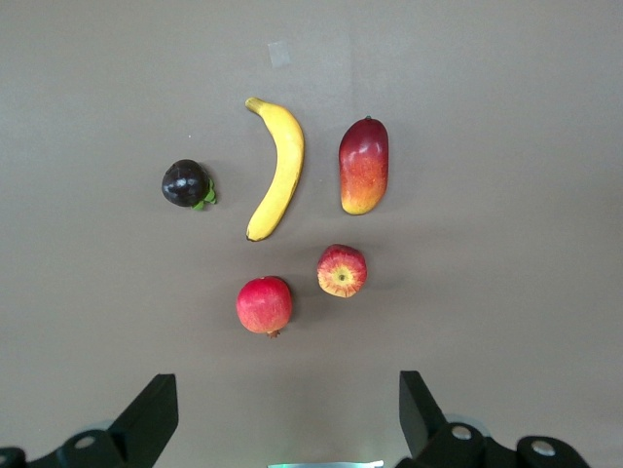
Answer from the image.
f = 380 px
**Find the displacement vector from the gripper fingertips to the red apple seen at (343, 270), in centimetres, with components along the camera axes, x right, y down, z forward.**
(4.8, -2.0, 32.8)

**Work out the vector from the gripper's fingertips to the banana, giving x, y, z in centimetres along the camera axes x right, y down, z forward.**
(-2.5, -19.8, 31.9)

